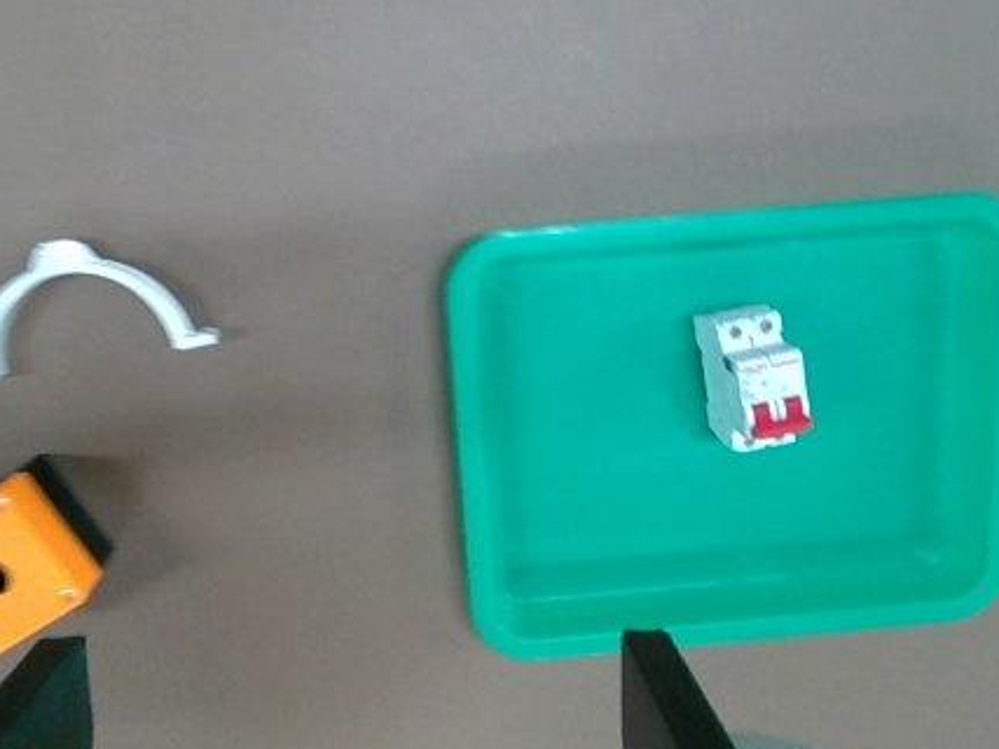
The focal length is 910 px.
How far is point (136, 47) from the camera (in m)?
0.501
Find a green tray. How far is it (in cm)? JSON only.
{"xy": [609, 516], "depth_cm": 56.4}
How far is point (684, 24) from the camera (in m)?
0.506
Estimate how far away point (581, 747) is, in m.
0.598
